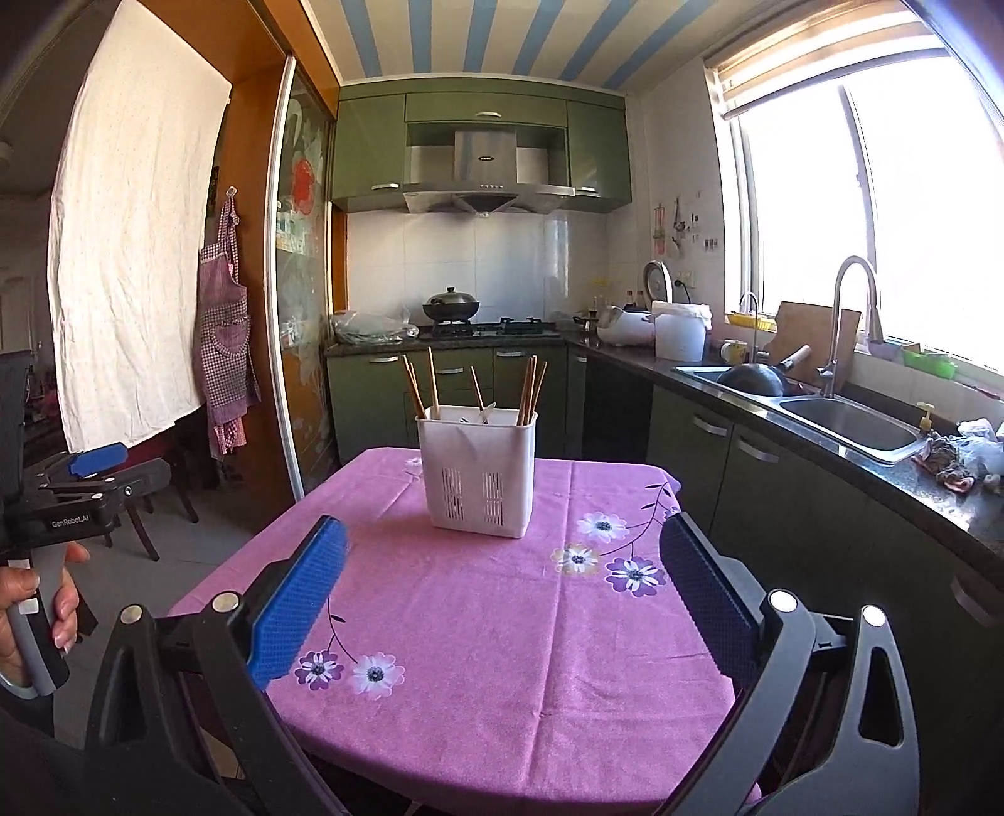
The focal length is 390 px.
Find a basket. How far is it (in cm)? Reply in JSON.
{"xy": [475, 469], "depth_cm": 46.9}
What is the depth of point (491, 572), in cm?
42.8
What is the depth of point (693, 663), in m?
0.270
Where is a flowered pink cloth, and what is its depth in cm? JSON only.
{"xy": [541, 673], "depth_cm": 28.5}
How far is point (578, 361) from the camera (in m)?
1.887
